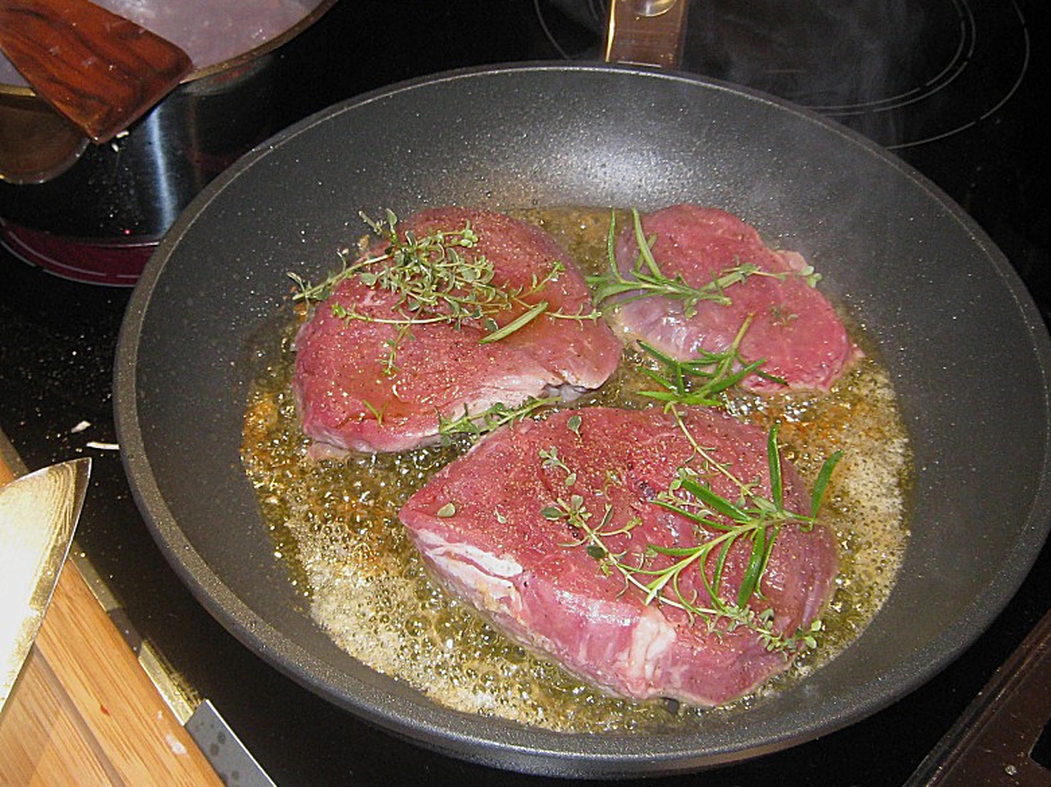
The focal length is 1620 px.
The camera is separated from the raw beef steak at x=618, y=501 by 44.9 centimetres.
